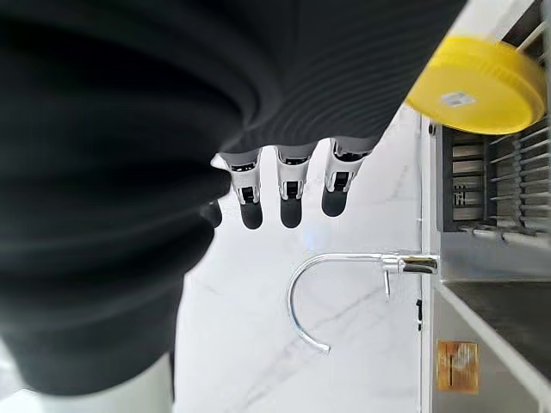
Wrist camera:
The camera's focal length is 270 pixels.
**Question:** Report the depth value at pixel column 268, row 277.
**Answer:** Around 71.9 centimetres.

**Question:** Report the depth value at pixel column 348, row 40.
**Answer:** Around 6.1 centimetres.

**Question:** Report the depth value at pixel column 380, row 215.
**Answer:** Around 66.3 centimetres.

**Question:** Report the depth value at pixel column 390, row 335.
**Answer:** Around 65.8 centimetres.

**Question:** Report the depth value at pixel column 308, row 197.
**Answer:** Around 69.4 centimetres.

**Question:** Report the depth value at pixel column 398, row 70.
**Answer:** Around 7.1 centimetres.

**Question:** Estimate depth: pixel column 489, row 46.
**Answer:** Pixel column 489, row 46 sits about 29.2 centimetres away.

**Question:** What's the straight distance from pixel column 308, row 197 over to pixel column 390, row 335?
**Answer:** That's roughly 38.8 centimetres.

